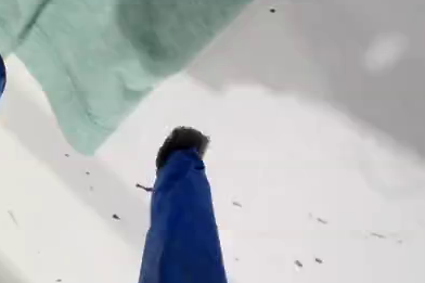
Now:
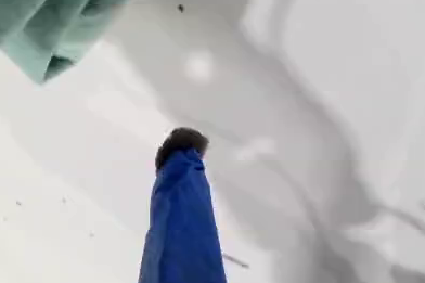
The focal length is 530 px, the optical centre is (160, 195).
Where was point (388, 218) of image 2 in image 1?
out of view
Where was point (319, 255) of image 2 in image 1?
out of view
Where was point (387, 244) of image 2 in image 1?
out of view
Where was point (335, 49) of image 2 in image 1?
out of view
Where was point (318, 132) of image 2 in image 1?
out of view
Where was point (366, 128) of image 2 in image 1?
out of view
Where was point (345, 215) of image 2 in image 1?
out of view
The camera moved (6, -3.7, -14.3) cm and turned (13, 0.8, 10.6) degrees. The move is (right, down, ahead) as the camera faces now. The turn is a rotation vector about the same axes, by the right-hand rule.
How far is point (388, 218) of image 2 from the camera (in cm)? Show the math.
Match in image 1: out of view, so can't triangulate
Depth ≈ 24.6 cm
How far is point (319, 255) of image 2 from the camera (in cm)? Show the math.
Match in image 1: out of view, so can't triangulate
Depth ≈ 26.8 cm
